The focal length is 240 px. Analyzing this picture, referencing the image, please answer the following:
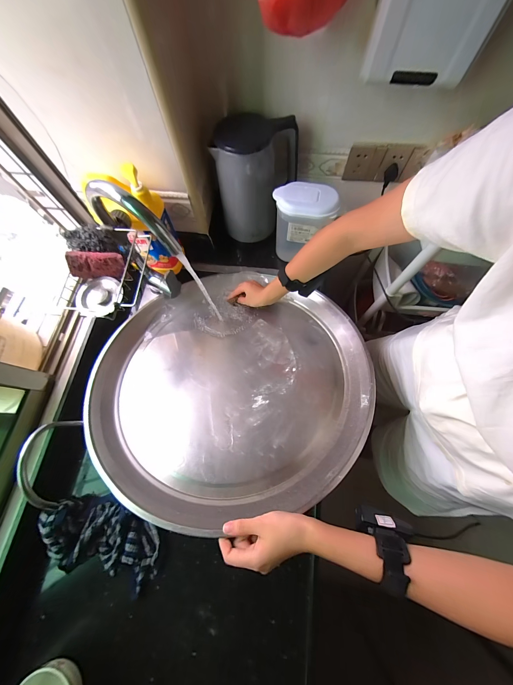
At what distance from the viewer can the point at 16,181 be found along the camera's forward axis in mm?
624

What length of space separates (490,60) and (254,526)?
0.849 meters

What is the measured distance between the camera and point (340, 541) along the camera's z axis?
0.992 feet

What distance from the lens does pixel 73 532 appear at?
17.91 inches

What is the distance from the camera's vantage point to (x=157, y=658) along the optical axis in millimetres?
421

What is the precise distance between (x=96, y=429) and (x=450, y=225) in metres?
0.597

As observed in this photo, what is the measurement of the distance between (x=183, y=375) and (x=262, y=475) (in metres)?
0.269

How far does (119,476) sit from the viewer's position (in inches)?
15.71

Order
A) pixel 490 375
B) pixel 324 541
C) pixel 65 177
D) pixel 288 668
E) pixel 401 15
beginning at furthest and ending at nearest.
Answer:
1. pixel 65 177
2. pixel 288 668
3. pixel 401 15
4. pixel 324 541
5. pixel 490 375

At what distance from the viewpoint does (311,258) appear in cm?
40.9

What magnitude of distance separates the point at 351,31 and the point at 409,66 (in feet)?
0.457

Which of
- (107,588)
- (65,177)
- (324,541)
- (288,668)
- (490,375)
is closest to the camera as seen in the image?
(490,375)

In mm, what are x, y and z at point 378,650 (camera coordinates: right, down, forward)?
(354, 892, 689)

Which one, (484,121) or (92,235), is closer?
(92,235)

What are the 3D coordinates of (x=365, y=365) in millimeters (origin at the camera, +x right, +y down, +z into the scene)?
(224, 47, 487)

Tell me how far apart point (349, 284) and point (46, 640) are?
1.312m

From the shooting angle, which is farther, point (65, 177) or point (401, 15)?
point (65, 177)

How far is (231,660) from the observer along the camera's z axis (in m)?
0.420

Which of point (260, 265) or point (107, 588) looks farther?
point (260, 265)

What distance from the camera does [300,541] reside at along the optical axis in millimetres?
305

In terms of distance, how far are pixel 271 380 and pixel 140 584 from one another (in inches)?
17.84

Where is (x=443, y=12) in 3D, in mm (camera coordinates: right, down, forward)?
(278, -489, 352)

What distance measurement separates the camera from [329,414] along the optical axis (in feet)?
1.540
